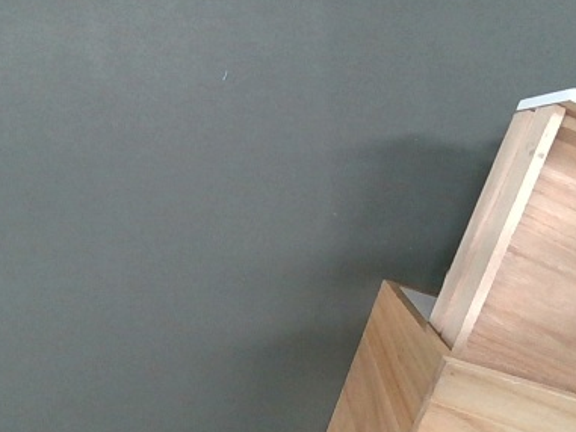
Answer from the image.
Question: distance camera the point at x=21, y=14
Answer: 54 cm

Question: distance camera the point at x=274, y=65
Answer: 56 cm

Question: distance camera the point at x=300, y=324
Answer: 61 cm

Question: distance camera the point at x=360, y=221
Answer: 59 cm

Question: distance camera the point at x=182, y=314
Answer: 60 cm

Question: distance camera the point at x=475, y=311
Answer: 43 cm

